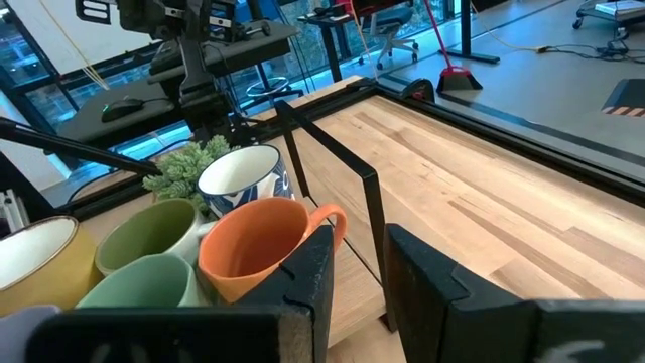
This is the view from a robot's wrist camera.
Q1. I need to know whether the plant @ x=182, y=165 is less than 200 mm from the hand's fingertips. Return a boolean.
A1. False

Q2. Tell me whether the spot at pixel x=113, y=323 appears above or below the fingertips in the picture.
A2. The spot at pixel x=113, y=323 appears below the fingertips in the picture.

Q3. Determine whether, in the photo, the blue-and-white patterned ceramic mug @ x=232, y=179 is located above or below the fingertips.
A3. The blue-and-white patterned ceramic mug @ x=232, y=179 appears above the fingertips in the photo.

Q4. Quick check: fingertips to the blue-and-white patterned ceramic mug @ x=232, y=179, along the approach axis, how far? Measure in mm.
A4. 214 mm in the pointing direction.

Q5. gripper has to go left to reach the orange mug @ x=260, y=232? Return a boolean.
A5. True

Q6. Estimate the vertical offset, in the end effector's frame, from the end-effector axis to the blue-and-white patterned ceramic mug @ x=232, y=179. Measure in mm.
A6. Move the gripper 59 mm down.

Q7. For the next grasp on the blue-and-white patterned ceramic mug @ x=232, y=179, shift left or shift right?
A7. Going by the photo, left.

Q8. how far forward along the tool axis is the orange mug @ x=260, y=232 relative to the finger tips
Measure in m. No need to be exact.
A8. Still 0.16 m.

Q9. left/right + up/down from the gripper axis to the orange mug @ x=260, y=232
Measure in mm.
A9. You'd move 71 mm left and 87 mm down.

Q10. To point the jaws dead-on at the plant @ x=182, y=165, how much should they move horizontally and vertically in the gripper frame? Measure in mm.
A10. Go 192 mm left and 68 mm down.

